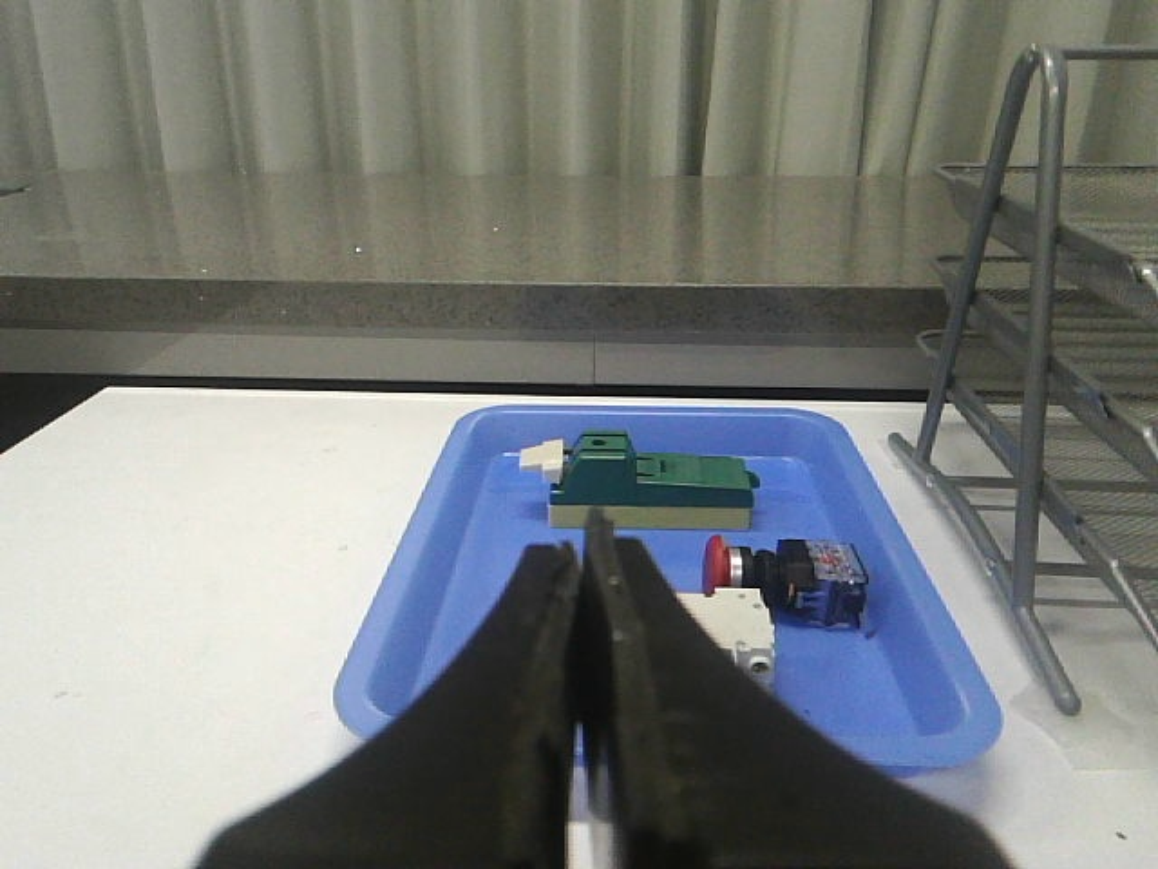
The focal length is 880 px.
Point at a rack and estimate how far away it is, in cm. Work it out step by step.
Position in the image: (1043, 352)
Edges: (1024, 51), (1024, 639)
Apparent size = 639 - 51 = 588 px
True size ≈ 27.6 cm
Distance = focal length * true size / apparent size = 880 * 27.6 / 588 = 41.3 cm
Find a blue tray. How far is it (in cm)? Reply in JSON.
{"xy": [894, 688], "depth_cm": 39.3}
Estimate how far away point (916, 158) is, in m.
1.156
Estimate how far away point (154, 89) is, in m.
1.181
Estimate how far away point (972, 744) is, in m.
0.325
